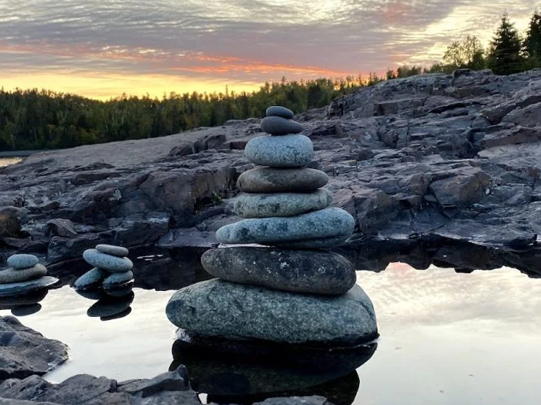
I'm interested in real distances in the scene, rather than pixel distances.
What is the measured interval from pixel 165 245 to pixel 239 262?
9.28 m

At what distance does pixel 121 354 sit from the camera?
407 inches

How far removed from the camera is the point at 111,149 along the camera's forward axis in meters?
47.8

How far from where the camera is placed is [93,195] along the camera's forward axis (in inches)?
841

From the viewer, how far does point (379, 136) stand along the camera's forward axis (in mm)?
33220

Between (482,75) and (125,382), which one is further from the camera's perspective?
(482,75)

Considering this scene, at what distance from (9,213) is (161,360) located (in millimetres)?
11147

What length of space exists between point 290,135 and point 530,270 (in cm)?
746

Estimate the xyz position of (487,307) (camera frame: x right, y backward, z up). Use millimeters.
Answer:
(4413, -11976, -2135)

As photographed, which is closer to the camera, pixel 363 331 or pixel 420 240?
pixel 363 331

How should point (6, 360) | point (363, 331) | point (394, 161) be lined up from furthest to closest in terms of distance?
point (394, 161), point (363, 331), point (6, 360)

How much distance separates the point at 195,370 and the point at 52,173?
24.0m

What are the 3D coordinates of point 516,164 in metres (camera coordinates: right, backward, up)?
(9.87, -23.51, 1.52)

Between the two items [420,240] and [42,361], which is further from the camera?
[420,240]

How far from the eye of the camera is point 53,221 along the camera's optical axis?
1979cm

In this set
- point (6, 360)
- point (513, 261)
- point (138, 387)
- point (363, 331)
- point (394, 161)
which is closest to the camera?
point (138, 387)

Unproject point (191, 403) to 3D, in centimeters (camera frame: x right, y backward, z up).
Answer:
(-89, -685, -229)

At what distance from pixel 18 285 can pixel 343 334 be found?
343 inches

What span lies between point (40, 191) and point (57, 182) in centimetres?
169

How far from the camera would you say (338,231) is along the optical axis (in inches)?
441

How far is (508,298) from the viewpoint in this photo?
41.1 ft

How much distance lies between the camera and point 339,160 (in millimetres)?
27686

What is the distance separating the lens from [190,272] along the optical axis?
53.8 feet
